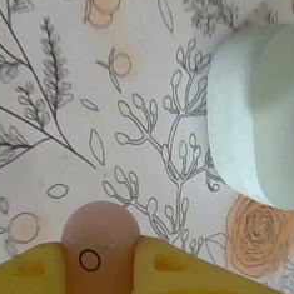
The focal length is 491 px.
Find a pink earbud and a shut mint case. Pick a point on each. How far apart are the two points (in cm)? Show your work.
Pink earbud: pixel (99, 258), depth ≈ 8.5 cm
Shut mint case: pixel (272, 110), depth ≈ 14.5 cm
Difference across the image ≈ 5.7 cm
Depth difference = 14.5 − 8.5 = 6.0 cm
Distance = √(difference across the image² + depth difference²) = √(5.7² + 6.0²) = 8.3 cm
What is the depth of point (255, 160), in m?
0.145
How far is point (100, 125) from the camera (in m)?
0.146
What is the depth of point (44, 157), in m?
0.138
